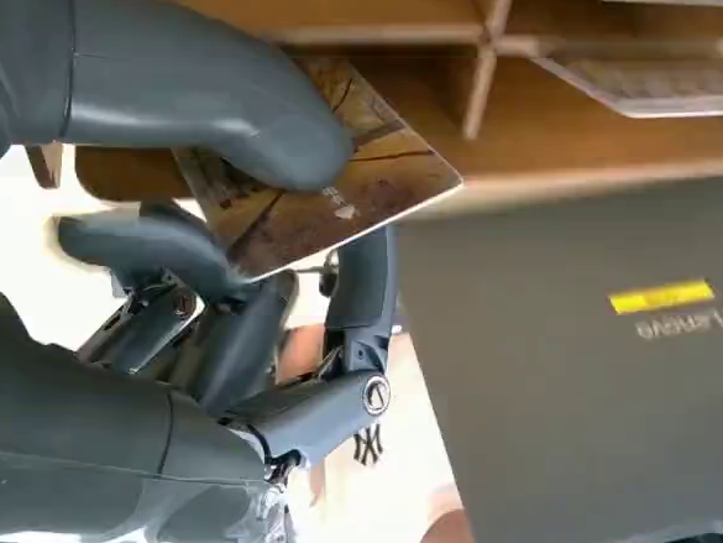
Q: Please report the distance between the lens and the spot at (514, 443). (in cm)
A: Estimated at 31.9 centimetres.
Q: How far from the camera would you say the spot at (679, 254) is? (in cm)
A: 41.2 centimetres from the camera.
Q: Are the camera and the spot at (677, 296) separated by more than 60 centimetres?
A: No
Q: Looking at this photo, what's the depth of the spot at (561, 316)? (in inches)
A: Its depth is about 14.8 inches.
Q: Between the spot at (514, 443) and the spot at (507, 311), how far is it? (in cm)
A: roughly 9.6 centimetres
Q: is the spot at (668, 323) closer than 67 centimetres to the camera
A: Yes
